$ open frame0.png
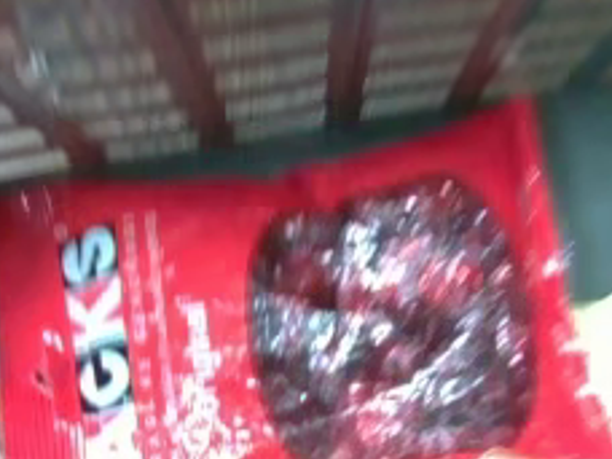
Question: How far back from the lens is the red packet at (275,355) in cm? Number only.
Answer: 25

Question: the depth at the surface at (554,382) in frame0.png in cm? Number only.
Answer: 25

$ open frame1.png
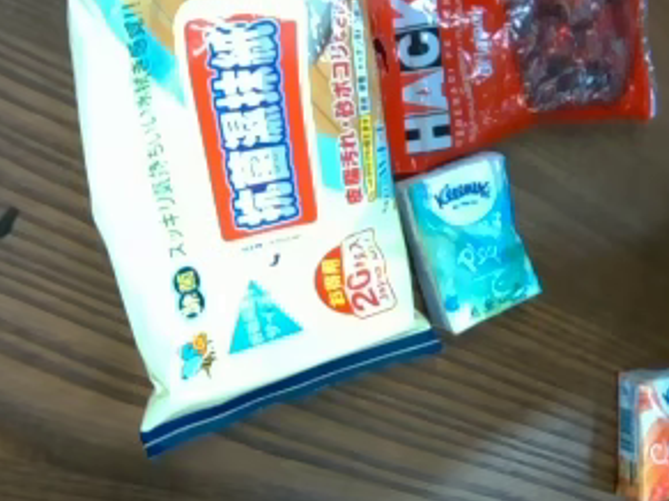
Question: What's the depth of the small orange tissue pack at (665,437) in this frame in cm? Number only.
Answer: 40

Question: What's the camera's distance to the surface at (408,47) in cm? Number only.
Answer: 33

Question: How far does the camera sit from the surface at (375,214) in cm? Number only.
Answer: 32

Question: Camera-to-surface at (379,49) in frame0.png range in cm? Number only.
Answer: 19

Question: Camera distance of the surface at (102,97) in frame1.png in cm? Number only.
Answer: 27

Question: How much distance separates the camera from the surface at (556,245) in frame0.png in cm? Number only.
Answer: 25

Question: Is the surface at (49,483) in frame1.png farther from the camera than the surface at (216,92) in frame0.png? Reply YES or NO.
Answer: YES

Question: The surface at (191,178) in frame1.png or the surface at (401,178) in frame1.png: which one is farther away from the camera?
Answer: surface at (401,178) in frame1.png

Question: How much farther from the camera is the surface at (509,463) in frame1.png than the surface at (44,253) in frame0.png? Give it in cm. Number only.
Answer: 12

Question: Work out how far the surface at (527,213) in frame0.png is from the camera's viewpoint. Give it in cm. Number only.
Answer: 25

